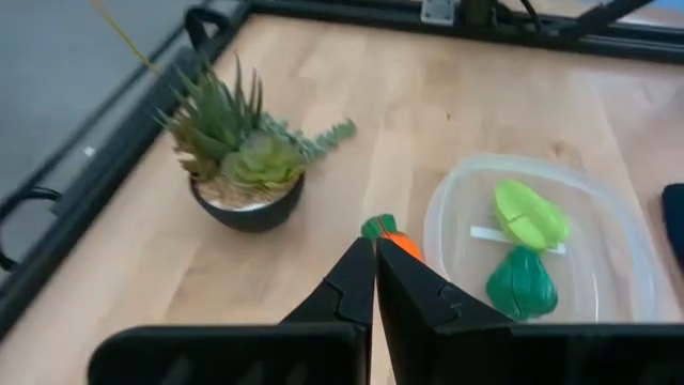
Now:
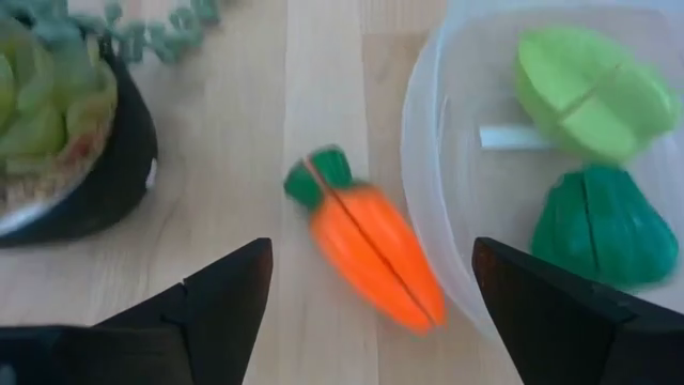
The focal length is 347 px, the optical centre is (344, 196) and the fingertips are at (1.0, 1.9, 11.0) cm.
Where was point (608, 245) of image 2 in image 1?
[519, 284]
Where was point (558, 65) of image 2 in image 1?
[510, 199]
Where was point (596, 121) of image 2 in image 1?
[525, 227]
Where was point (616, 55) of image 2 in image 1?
[537, 198]
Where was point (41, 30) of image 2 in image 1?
[280, 137]
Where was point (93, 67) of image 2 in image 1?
[298, 155]
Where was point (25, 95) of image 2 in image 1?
[278, 160]
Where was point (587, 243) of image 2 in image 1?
[509, 282]
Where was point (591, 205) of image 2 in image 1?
[514, 265]
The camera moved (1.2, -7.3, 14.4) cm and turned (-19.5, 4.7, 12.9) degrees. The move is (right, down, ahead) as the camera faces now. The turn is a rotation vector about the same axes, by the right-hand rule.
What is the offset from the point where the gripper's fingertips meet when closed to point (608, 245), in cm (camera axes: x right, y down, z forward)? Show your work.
Same point in image 1: (519, 284)
Lens distortion: small
Without the rotation = (519, 284) rotated by (19.5, -4.7, -12.9) degrees = (485, 128)
Parallax in x = 485 − 608 = -123 px
Pixels from centre = 485 − 344 = 141 px
Depth = (focal length × move right − pixels from centre × move ahead) / parallax = (347 × 1.2 − 141 × 14.4) / (-123) = (416.4 − 2030.4) / (-123) = -1614 / (-123) = 13.1 cm
Right of the camera = (x − centre x) × depth / focal length = (608 − 344) × 13.1 / 347 = 10.0 cm
Down from the camera = (y − centre y) × depth / focal length = (245 − 196) × 13.1 / 347 = 1.8 cm
Offset = (right, down, depth) − fingertips = (10.0, 1.8, 13.1) − (1.0, 1.9, 11.0) = (9.0, -0.1, 2.1) cm
Between the fingers? no
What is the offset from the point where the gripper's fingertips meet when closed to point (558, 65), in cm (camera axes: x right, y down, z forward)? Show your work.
Same point in image 1: (510, 199)
Lens distortion: small
Without the rotation = (510, 199) rotated by (19.5, -4.7, -12.9) degrees = (470, 43)
Parallax in x = 470 − 558 = -88 px
Pixels from centre = 470 − 344 = 126 px
Depth = (focal length × move right − pixels from centre × move ahead) / parallax = (347 × 1.2 − 126 × 14.4) / (-88) = (416.4 − 1814.4) / (-88) = -1398 / (-88) = 15.9 cm
Right of the camera = (x − centre x) × depth / focal length = (558 − 344) × 15.9 / 347 = 9.8 cm
Down from the camera = (y − centre y) × depth / focal length = (65 − 196) × 15.9 / 347 = -6.0 cm
Offset = (right, down, depth) − fingertips = (9.8, -6.0, 15.9) − (1.0, 1.9, 11.0) = (8.8, -7.9, 4.9) cm
Between the fingers? no
